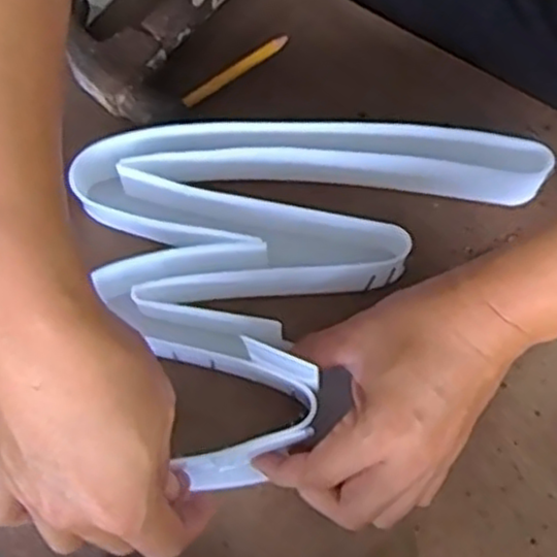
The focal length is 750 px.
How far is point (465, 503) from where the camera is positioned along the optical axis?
16.27 inches

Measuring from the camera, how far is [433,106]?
51.2 cm

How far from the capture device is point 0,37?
26.3cm

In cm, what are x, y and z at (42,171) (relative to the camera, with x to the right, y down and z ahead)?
(-8.8, -4.0, 27.8)

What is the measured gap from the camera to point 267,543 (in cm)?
40.9

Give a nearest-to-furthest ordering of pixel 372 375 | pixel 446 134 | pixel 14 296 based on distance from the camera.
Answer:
pixel 14 296, pixel 372 375, pixel 446 134

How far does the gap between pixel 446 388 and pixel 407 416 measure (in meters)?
0.023

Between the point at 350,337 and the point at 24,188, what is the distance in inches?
7.52

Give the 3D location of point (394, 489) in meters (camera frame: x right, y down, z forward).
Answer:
(0.058, 0.105, 0.376)

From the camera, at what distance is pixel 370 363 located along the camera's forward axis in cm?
37.7

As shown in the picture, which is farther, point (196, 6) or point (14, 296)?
point (196, 6)

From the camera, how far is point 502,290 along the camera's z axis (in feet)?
1.177

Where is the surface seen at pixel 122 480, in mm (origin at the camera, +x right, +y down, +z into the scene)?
(-63, 81, 301)

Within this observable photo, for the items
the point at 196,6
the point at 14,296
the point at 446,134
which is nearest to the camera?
the point at 14,296

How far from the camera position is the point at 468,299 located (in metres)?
0.366

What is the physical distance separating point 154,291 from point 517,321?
0.195m

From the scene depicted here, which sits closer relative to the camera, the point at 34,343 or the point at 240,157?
the point at 34,343

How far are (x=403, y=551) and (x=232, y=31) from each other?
14.00 inches

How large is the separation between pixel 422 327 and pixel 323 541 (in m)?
0.135

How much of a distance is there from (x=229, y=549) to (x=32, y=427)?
15.8 centimetres

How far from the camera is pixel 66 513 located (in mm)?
312

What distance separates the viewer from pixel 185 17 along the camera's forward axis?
1.641 feet

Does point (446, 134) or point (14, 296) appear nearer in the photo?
point (14, 296)
